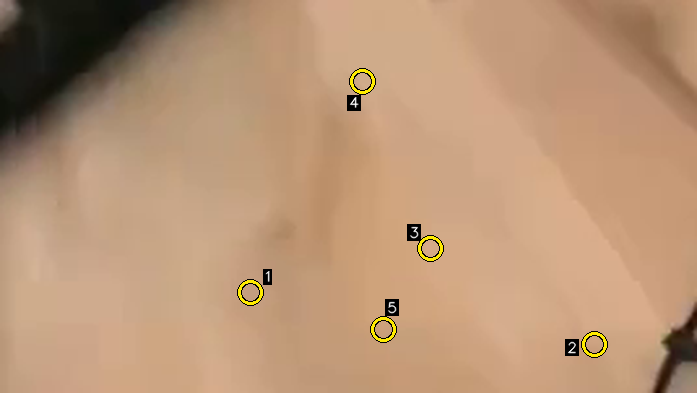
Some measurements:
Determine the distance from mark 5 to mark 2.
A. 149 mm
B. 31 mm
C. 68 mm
C
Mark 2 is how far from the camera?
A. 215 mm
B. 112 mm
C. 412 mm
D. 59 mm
A
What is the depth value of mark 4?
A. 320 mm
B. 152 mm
A
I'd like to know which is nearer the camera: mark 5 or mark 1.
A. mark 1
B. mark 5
B
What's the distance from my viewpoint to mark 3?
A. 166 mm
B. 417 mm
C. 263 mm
C
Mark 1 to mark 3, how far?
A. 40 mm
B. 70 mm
B
